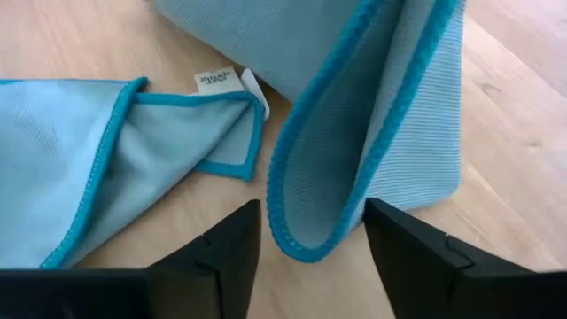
(1) Looking at the gripper, is the light blue towel at pixel (103, 142) off to its left or its right?
Solution: left
(2) How far is the fingertip position from the white tag at pixel (219, 81)? No need to be exact.
Solution: Around 10 cm to the white tag at pixel (219, 81).
(3) fingertips to the light blue towel at pixel (103, 142), forward component along the tool axis only? No need to be exact.
Solution: The light blue towel at pixel (103, 142): 3 cm.
(4) I want to point straight at the light blue towel at pixel (103, 142). In my camera view, up or down?
Solution: Up from the camera's view.
